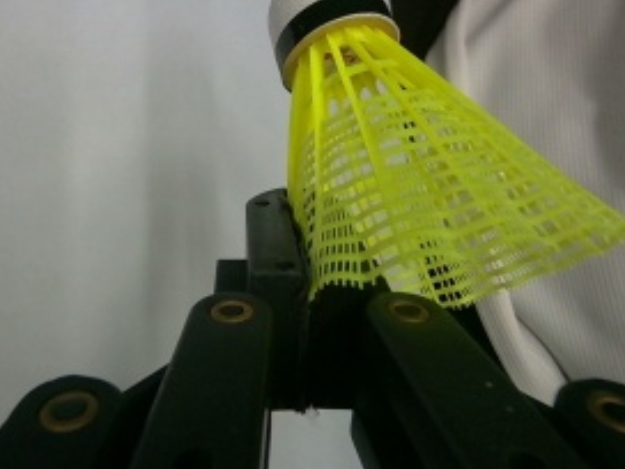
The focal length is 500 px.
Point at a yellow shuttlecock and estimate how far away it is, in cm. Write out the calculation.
Location: (435, 208)
Endpoints: (310, 264), (467, 98)
Size in the image = √((467 - 310)² + (264 - 98)²) = 228 px
Actual size ≈ 4.0 cm
Distance from the camera = focal length · actual size / size in the image = 500 · 4.0 / 228 = 8.8 cm
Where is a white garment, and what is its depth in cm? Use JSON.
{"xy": [582, 44], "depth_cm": 24.1}
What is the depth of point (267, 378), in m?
0.063
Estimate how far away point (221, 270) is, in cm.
9.7
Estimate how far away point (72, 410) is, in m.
0.059
